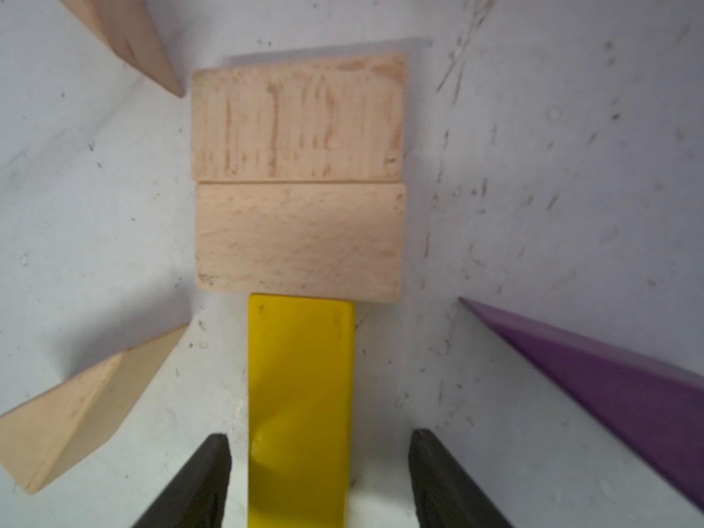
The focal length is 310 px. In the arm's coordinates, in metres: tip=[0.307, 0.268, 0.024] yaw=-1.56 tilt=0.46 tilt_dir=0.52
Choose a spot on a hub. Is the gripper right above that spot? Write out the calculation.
Hub: pixel (299, 191)
Going straight down, the gripper lands at: (318, 451)
Error right in the image ≈ -0.004 m
Error up in the image ≈ 0.073 m
Image right, in the arm's axes = (cos(yaw), sin(yaw)) = (cos(-1.56), sin(-1.56)) = (0.011, -1.000)
Image up, in the arm's axes = (-sin(yaw), cos(yaw)) = (1.000, 0.011)
Move = error right · image right + error up · image up = -0.004 · (0.011, -1.000) + 0.073 · (1.000, 0.011) = (0.073, 0.005) m
New position = tip + move = (0.307, 0.268) + (0.073, 0.005) = (0.380, 0.273) m
Distance to move = √(0.073² + 0.005²) = 0.073 m
Lined up (within 0.02 m)? 0.073 ≥ 0.02, so no
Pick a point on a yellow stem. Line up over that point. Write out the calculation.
Yellow stem: pixel (299, 366)
Going straight down, the gripper lands at: (318, 451)
Error right in the image ≈ -0.006 m
Error up in the image ≈ 0.025 m
Image right, in the arm's axes = (cos(yaw), sin(yaw)) = (cos(-1.56), sin(-1.56)) = (0.011, -1.000)
Image up, in the arm's axes = (-sin(yaw), cos(yaw)) = (1.000, 0.011)
Move = error right · image right + error up · image up = -0.006 · (0.011, -1.000) + 0.025 · (1.000, 0.011) = (0.025, 0.006) m
New position = tip + move = (0.307, 0.268) + (0.025, 0.006) = (0.332, 0.274) m
Distance to move = √(0.025² + 0.006²) = 0.026 m
Lined up before moving (within 0.02 m)? 0.026 ≥ 0.02, so no
